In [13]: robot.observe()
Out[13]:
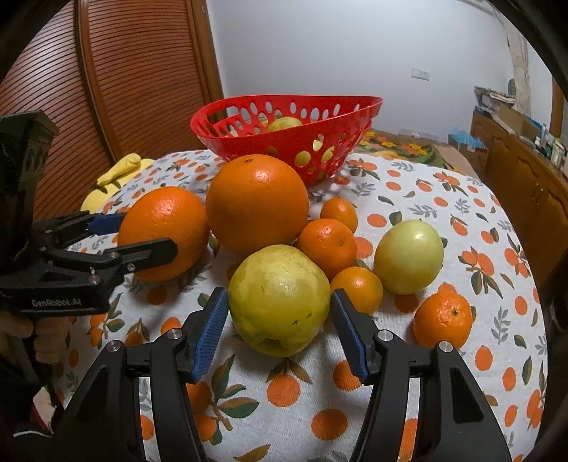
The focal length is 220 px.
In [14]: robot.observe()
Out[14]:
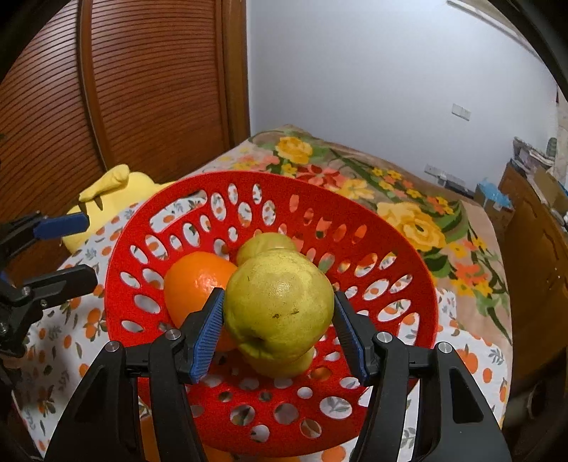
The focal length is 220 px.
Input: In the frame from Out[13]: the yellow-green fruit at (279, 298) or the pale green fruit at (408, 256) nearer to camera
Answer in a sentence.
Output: For the yellow-green fruit at (279, 298) versus the pale green fruit at (408, 256), closer to the camera is the yellow-green fruit.
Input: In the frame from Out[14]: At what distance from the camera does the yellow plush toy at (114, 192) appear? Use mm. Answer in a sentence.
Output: The distance between the lens and the yellow plush toy at (114, 192) is 547 mm.
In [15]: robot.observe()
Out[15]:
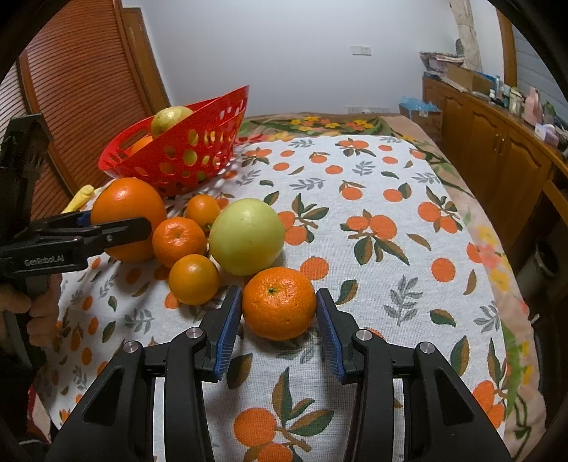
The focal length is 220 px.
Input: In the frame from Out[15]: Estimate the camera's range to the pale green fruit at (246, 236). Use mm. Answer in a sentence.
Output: The range from the camera to the pale green fruit at (246, 236) is 133 mm.
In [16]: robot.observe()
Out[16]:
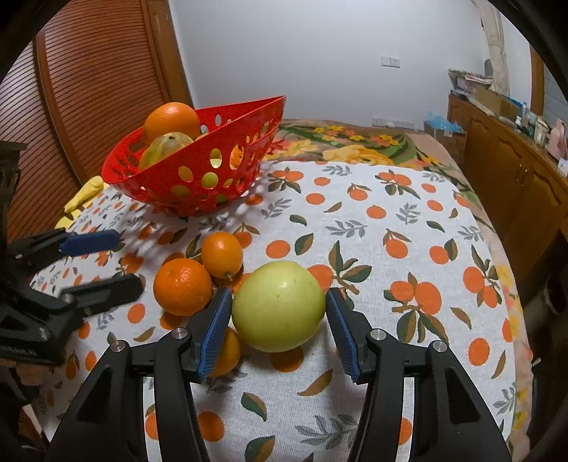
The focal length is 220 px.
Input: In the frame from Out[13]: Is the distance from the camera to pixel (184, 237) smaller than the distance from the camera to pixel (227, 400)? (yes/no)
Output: No
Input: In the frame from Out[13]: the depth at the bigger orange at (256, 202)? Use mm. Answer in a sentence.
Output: The bigger orange at (256, 202) lies at roughly 131 mm from the camera.
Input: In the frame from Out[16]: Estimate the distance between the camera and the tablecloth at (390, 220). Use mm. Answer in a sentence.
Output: Seen from the camera, the tablecloth at (390, 220) lies at a depth of 192 mm.
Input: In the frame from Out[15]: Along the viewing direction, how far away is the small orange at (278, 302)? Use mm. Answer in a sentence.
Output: The small orange at (278, 302) lies at roughly 107 mm from the camera.
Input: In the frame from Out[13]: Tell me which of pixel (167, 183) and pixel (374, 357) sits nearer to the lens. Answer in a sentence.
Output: Of pixel (374, 357) and pixel (167, 183), the one nearer the lens is pixel (374, 357).
